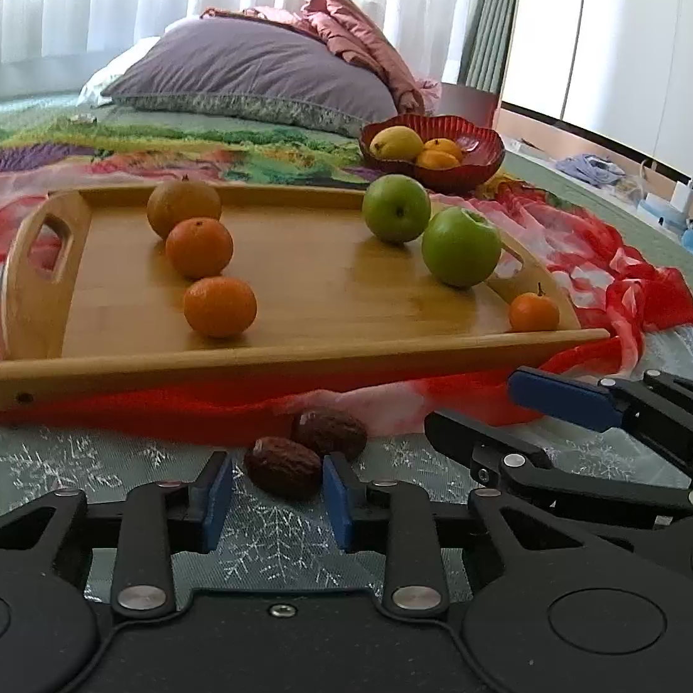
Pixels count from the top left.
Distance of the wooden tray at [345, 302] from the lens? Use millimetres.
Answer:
approximately 280 mm
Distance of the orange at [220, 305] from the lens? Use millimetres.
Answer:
approximately 219 mm
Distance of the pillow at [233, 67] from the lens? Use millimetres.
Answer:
approximately 873 mm
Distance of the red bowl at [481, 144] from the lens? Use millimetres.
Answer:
approximately 613 mm
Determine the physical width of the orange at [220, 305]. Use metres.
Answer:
approximately 0.04 m
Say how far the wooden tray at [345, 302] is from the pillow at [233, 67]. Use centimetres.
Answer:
approximately 84 cm
